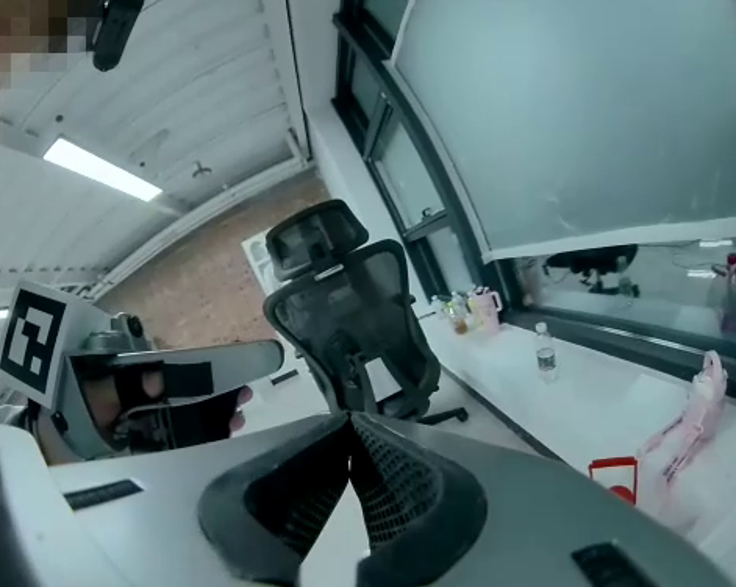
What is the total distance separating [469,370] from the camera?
127.4 cm

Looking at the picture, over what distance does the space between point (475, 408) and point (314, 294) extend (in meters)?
1.17

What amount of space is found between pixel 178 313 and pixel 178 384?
3622 millimetres

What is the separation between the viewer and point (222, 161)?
2.32m

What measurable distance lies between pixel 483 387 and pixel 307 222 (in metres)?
1.19

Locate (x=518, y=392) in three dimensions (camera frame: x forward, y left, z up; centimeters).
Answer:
(84.4, -62.0, -40.2)

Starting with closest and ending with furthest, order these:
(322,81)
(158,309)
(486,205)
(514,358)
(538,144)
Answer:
(538,144)
(514,358)
(486,205)
(322,81)
(158,309)

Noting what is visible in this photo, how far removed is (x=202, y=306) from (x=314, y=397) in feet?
6.56

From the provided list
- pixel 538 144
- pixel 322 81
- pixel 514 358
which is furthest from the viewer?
pixel 322 81

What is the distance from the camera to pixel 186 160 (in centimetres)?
192.1

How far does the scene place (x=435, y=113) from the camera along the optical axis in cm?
102.9

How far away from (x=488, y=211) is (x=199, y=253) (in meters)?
3.34

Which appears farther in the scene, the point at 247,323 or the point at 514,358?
the point at 247,323

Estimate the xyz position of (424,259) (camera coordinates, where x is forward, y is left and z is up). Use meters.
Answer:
(2.164, -0.522, 0.312)

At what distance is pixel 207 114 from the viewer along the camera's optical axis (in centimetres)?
157.4

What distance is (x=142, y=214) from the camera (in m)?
2.09

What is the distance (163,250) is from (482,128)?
3.82 meters

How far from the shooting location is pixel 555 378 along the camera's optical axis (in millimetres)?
699

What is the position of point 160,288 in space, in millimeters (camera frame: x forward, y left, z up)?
(2657, 2919, 95)

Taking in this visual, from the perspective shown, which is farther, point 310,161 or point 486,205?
point 310,161

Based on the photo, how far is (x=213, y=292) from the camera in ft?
9.21

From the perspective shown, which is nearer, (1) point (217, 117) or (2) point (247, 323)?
(1) point (217, 117)

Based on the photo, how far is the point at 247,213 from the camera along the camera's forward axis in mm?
2868
